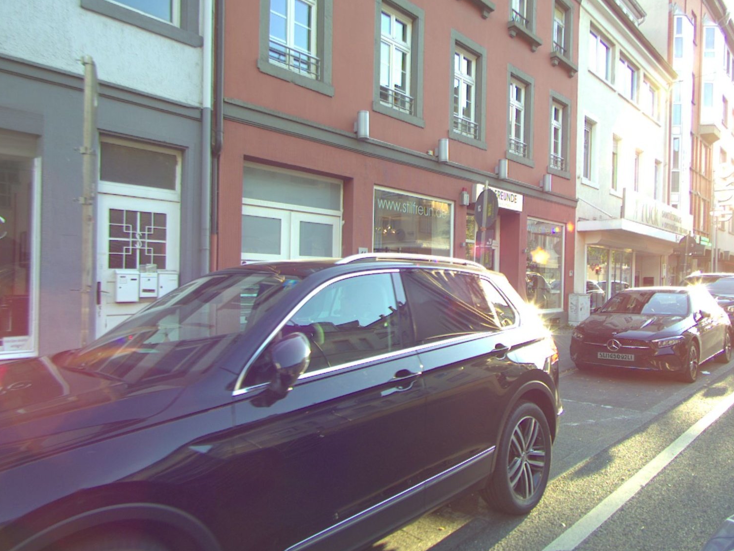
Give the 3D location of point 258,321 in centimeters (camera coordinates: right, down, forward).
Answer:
(-80, 32, 354)

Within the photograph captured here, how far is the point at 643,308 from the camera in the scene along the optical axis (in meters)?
10.0

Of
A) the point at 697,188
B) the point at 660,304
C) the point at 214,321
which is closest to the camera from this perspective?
the point at 214,321

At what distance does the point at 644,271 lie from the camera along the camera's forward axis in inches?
862

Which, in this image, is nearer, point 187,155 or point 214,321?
point 214,321

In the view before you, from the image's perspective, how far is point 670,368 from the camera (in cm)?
750

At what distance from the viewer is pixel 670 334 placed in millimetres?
7538

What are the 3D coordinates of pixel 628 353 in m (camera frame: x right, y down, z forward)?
(4.03, 1.16, 7.71)

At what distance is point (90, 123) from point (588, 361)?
789 cm

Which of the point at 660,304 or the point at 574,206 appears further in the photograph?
the point at 574,206

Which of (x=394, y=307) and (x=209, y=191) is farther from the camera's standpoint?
(x=209, y=191)

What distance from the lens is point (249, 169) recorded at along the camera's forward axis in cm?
730

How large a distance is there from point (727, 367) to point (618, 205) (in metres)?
9.57

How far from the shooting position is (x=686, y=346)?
24.8ft

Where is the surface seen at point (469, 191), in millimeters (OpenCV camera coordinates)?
(2190, -1727, 10615)

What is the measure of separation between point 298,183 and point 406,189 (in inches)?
95.1

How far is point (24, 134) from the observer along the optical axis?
16.9 feet

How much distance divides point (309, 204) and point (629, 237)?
42.8 ft

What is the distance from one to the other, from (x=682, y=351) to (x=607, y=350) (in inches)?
39.2

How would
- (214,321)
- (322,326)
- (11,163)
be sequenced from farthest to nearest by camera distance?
(11,163) > (322,326) > (214,321)

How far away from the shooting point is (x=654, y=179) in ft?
66.3

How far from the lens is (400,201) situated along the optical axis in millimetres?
11041

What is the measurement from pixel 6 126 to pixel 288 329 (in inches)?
160
